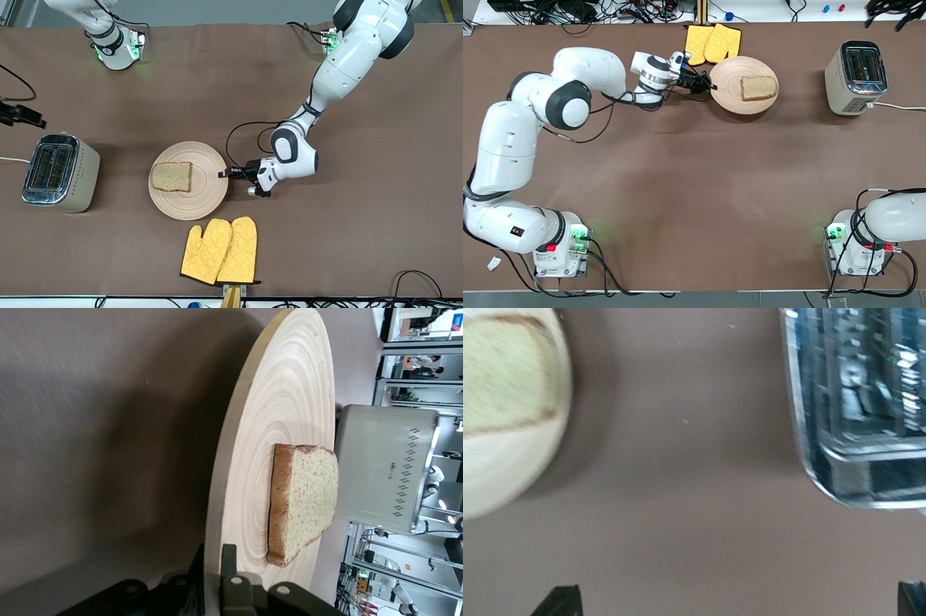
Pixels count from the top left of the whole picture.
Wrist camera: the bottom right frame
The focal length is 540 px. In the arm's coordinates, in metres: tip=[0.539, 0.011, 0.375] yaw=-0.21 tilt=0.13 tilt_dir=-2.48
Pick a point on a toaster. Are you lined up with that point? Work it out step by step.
Toaster: at (906, 313)
Where the gripper would land: (793, 376)
Error right in the picture ≈ 0.079 m
Error up in the picture ≈ 0.072 m
Picture right, in the arm's axes = (cos(yaw), sin(yaw)) = (cos(-0.21), sin(-0.21)) = (0.978, -0.208)
Picture up, in the arm's axes = (-sin(yaw), cos(yaw)) = (0.208, 0.978)
Move = error right × picture right + error up × picture up = 0.079 × (0.978, -0.208) + 0.072 × (0.208, 0.978) = (0.092, 0.054) m
New position = tip + move = (0.539, 0.011) + (0.092, 0.054) = (0.631, 0.065) m
Distance to move = √(0.092² + 0.054²) = 0.107 m
Lined up (within 0.02 m)? 0.107 ≥ 0.02, so no
